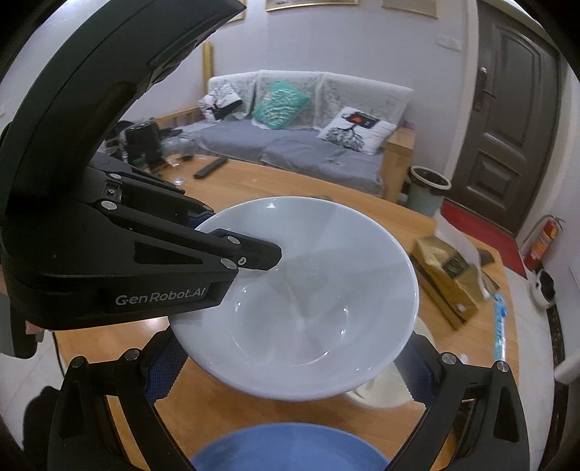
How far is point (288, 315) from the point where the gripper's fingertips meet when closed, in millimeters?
12

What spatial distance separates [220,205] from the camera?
483mm

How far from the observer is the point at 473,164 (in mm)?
1236

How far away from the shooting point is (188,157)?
0.72 meters

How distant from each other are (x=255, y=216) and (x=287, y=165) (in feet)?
3.22

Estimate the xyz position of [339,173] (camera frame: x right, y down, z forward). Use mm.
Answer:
(223, -328, 948)

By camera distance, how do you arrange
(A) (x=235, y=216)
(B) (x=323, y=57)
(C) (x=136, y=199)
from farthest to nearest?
(B) (x=323, y=57) → (A) (x=235, y=216) → (C) (x=136, y=199)

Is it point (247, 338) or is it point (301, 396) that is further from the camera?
point (247, 338)

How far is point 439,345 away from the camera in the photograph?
0.803ft

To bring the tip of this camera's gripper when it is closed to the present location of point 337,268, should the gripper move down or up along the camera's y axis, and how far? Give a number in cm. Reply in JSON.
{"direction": "up", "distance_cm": 2.2}

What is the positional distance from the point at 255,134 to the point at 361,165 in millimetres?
745

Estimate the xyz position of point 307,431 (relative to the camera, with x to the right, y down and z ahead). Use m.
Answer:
(0.016, 0.169, 0.152)

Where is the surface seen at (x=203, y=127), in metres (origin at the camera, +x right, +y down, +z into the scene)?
(-0.720, -0.988, 1.561)

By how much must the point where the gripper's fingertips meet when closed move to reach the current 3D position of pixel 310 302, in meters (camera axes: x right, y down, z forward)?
(0.013, 0.000, 0.014)

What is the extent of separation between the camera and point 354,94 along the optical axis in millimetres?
1204

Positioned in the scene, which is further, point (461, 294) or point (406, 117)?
point (406, 117)

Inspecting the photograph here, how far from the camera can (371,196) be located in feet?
1.77

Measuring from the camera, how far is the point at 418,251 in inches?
12.50

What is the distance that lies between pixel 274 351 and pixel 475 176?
79.30 inches

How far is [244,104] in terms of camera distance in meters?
1.62

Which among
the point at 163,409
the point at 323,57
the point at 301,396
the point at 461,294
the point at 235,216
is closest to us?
the point at 301,396

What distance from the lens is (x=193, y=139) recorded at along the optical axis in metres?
1.30

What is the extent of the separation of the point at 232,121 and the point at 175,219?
6.264ft

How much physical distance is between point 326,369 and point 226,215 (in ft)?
0.34

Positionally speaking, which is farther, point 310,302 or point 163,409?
point 163,409

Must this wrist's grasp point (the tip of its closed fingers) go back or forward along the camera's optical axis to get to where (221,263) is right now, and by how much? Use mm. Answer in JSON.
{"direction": "back", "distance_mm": 48}

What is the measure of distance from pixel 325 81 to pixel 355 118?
15.12 inches
